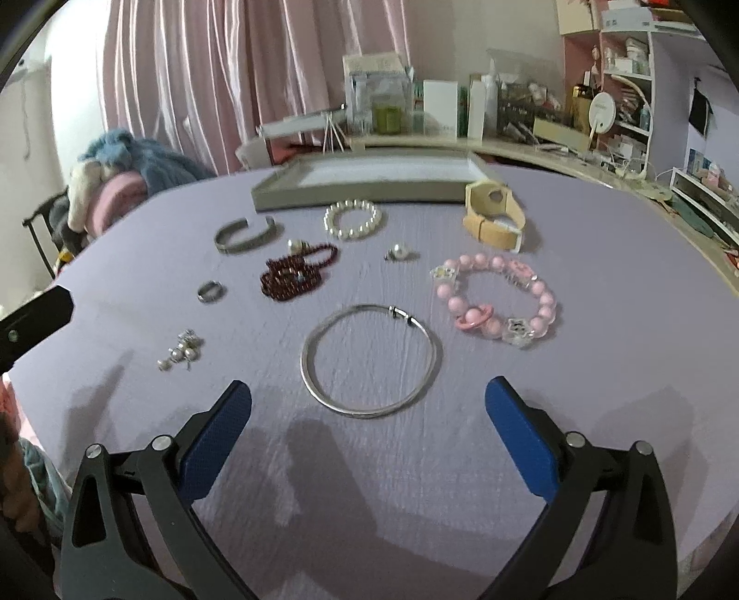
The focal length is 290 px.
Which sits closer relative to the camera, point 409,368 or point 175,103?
point 409,368

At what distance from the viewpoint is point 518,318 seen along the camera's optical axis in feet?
0.52

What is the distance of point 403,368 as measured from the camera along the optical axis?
0.462 feet

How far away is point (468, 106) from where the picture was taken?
696mm

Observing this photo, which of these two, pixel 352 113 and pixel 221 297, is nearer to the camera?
pixel 221 297

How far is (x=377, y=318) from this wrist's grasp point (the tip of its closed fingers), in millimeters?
47

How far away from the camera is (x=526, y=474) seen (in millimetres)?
67

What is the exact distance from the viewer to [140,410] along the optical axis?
0.396ft

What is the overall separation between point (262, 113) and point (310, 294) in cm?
113.2

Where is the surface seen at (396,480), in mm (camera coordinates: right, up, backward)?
(11, -73, -98)

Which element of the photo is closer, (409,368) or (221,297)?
(409,368)

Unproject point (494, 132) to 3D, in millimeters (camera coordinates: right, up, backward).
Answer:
(465, 620, -843)

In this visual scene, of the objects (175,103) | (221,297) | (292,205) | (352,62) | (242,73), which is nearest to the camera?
(221,297)

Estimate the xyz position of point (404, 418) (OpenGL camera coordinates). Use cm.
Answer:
(1.6, -5.3, -11.9)

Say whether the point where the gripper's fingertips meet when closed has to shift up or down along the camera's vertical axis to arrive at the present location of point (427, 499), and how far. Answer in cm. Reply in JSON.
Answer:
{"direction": "down", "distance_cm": 4.2}

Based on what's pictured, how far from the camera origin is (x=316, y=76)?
0.84 m

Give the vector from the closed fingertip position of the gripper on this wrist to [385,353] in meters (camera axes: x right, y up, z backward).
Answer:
(0.008, 0.008, -0.020)

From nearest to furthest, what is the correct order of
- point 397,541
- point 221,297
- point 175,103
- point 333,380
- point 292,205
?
point 397,541 < point 333,380 < point 221,297 < point 292,205 < point 175,103

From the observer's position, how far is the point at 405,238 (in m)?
0.24

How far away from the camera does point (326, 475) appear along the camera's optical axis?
0.332ft

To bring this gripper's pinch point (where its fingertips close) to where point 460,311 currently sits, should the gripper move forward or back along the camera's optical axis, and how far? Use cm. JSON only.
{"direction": "forward", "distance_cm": 2.9}

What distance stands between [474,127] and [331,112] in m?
0.44

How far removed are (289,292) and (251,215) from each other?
182 millimetres

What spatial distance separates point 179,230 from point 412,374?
36.1 centimetres

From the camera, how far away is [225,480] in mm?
97

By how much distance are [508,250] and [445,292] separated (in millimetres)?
92

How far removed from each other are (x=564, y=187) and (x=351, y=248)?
1.294ft
